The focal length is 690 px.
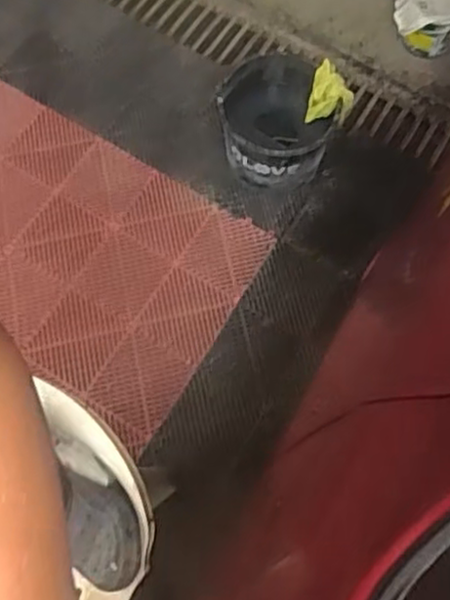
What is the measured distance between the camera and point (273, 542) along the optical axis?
0.943 m

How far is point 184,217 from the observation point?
1976mm

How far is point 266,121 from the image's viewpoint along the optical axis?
1925 mm

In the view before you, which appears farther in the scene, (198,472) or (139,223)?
(139,223)

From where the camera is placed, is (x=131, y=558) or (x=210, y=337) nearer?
(x=131, y=558)

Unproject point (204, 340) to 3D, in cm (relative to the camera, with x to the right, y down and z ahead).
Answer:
(-5.1, 9.7, 188.0)

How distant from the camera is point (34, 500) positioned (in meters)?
0.358

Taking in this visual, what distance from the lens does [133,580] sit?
123.9cm

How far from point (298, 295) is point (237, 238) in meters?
0.235

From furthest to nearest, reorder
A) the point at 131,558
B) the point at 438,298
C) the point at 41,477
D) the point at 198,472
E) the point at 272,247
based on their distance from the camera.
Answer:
the point at 272,247 > the point at 198,472 > the point at 131,558 > the point at 438,298 > the point at 41,477

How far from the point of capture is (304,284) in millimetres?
1896

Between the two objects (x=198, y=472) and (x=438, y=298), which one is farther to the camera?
(x=198, y=472)

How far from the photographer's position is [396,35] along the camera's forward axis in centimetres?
210.3

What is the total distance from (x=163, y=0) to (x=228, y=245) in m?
1.119

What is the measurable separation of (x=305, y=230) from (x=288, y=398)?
1.536 ft

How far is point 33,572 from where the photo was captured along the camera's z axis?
350mm

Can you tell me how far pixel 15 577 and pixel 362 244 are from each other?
1636 millimetres

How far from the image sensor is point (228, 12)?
2.321m

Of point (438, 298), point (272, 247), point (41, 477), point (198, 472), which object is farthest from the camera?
point (272, 247)

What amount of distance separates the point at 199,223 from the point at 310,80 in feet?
1.668

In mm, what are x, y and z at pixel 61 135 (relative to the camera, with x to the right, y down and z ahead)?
(-488, -500, 2075)

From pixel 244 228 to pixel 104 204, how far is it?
0.408 m

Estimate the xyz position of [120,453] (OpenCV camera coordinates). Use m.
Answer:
(-0.135, 0.195, 0.971)
